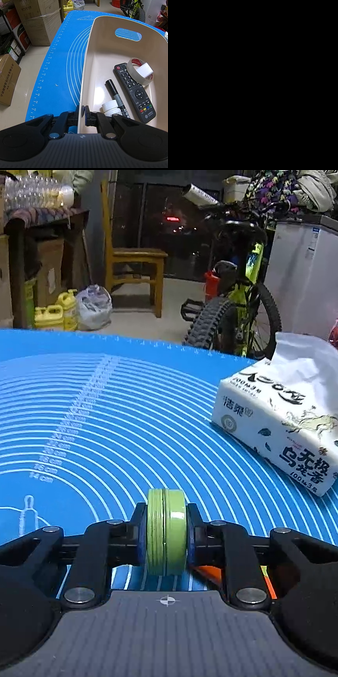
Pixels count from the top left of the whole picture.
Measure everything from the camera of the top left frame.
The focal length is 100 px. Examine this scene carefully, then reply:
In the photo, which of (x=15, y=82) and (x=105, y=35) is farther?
(x=15, y=82)

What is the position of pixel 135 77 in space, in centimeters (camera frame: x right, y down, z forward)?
(12.9, -1.7, 21.6)

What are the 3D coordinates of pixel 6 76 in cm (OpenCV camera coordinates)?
(-62.7, -5.9, 59.5)

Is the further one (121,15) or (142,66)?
(121,15)

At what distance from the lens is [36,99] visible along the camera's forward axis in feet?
0.724

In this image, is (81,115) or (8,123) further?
(8,123)

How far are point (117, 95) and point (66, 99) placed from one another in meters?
0.118

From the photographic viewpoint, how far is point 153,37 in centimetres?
19.4

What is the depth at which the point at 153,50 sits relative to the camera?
218 mm

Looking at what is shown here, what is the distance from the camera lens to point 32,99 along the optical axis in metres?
0.220

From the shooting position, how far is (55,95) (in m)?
0.226

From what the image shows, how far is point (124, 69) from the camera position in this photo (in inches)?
9.33

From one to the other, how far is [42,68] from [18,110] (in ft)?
1.998

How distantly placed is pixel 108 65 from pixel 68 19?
316mm

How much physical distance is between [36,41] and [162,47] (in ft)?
3.424

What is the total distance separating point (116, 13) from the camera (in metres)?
1.314

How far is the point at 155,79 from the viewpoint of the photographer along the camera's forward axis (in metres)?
0.221

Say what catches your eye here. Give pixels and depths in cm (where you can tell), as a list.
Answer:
- black remote control (135,93): 20.4 cm
- black marker pen (116,98)
- white block (144,70): 21.9 cm
- white plastic pill bottle (111,108): 17.9 cm
